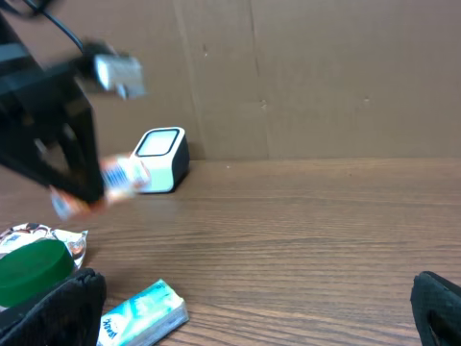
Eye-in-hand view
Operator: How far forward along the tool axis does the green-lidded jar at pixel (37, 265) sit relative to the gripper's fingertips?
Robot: 15cm
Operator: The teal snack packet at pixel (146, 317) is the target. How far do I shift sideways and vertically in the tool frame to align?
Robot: Left by 11cm, down by 17cm
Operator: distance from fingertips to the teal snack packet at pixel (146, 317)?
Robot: 24cm
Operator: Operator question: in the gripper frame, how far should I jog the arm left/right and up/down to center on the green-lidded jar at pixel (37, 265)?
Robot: Left by 21cm, down by 12cm
